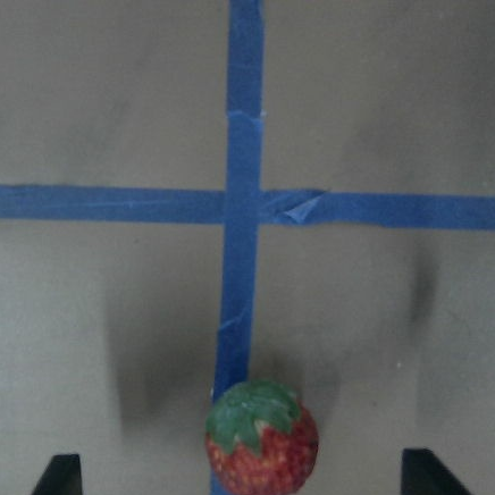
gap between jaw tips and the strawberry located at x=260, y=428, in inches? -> 1.1 in from the fingertips.
